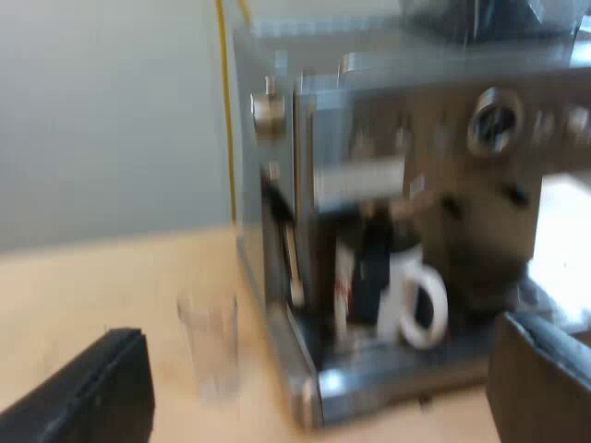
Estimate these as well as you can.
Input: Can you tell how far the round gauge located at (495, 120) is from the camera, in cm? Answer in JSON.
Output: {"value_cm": 41.0}
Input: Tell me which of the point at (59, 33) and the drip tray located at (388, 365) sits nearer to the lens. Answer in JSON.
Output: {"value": "drip tray located at (388, 365)"}
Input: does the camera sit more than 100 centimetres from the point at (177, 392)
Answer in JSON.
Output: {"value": false}
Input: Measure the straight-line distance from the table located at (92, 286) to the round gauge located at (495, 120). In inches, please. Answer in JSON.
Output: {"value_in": 20.3}
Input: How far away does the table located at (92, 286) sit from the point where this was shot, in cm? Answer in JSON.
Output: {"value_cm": 69.8}
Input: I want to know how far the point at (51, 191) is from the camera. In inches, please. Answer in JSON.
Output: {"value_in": 41.9}
